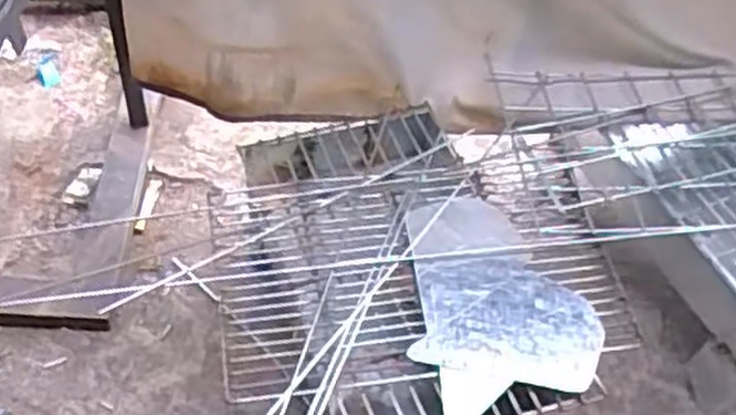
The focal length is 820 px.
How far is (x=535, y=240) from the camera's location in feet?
2.668

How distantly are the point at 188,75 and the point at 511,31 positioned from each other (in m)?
0.361

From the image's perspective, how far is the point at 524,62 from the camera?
93.4 cm

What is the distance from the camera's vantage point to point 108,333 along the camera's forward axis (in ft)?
2.980

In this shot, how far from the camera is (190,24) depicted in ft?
2.744

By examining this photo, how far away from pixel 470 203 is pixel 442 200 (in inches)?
1.12

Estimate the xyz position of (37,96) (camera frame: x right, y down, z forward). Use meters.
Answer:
(-0.461, -0.154, 1.116)

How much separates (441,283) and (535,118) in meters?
0.247

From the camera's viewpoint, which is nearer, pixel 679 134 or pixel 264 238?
pixel 264 238

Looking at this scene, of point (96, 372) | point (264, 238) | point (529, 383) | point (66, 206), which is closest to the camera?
point (529, 383)

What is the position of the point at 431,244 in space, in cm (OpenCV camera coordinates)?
(6.1, 3.5, 79.8)

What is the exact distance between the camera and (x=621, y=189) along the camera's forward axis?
87.7cm

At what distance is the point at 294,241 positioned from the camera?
797mm

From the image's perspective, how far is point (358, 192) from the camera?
83.0cm

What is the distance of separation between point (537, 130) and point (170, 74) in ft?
1.350

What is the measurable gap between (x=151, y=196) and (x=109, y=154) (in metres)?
0.075

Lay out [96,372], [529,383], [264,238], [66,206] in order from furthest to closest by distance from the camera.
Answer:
1. [66,206]
2. [96,372]
3. [264,238]
4. [529,383]

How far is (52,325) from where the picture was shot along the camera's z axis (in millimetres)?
899

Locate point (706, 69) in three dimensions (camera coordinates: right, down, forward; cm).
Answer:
(39.7, -16.3, 97.8)

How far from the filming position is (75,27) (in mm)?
1187

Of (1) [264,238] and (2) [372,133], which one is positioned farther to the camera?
(2) [372,133]

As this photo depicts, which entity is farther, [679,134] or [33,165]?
[33,165]

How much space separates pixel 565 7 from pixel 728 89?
0.757ft
